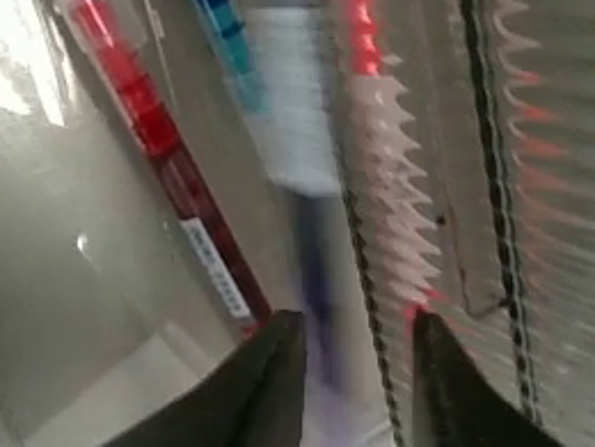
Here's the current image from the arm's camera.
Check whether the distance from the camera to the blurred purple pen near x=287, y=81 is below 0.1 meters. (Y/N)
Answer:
N
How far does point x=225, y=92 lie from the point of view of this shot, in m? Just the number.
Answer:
0.227
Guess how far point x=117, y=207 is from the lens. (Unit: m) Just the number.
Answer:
0.222
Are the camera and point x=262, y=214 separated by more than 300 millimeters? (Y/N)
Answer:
N
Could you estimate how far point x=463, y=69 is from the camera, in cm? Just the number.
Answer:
13.8
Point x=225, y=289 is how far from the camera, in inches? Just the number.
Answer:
9.1
